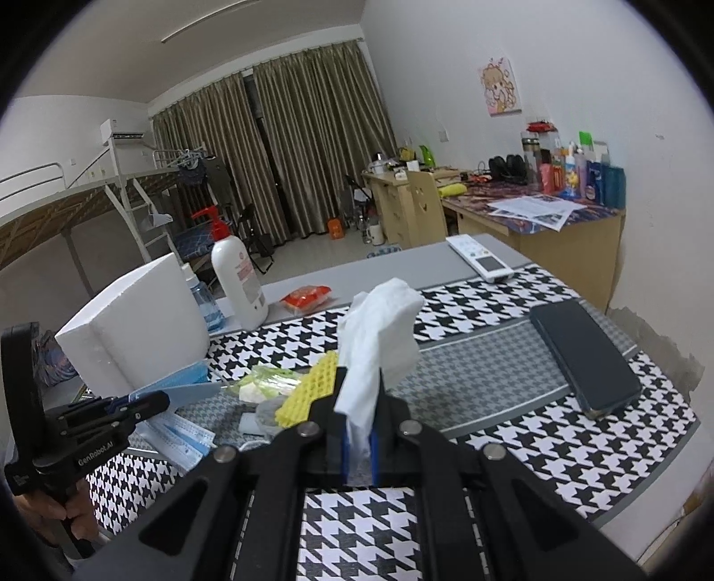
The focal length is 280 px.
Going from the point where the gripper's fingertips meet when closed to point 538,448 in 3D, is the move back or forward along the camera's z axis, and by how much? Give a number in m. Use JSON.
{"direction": "forward", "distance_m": 0.022}

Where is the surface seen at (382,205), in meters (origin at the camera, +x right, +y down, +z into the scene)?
(0.234, -0.926, 2.443)

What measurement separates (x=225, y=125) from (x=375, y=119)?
79.77 inches

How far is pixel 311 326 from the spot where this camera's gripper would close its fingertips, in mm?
251

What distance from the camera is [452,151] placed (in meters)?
1.729

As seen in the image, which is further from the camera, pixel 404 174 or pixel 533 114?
pixel 404 174

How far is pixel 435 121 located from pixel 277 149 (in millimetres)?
2188

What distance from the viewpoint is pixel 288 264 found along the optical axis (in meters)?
2.902

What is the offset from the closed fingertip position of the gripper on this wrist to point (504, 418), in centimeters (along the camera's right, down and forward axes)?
(11.8, 5.5, 5.6)

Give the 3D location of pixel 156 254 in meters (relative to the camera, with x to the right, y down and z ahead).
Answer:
(-2.446, -0.615, 2.642)

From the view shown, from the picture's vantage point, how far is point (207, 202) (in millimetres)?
3251

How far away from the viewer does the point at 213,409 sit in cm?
26.7

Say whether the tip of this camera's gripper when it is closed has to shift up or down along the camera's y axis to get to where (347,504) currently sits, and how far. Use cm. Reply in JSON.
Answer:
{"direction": "down", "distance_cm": 10.5}

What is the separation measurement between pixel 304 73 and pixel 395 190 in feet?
8.501

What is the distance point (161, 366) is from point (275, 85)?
3.867 m

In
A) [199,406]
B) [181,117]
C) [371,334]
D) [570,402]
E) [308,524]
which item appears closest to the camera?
[371,334]

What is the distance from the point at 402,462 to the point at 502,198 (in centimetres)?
93.1

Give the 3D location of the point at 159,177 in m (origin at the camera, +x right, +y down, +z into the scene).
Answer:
(-1.963, -1.265, 1.965)

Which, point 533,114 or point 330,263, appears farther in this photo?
point 330,263

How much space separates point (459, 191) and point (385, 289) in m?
0.940

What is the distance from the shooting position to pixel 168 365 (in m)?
0.276

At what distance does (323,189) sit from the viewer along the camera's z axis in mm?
3412

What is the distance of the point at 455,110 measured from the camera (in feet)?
4.701

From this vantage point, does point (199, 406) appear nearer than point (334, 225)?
Yes

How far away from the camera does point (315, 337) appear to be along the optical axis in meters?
0.347

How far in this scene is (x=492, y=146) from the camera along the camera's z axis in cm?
122.2

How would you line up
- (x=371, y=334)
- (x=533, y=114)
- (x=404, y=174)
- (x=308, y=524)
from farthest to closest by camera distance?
(x=404, y=174) → (x=533, y=114) → (x=308, y=524) → (x=371, y=334)
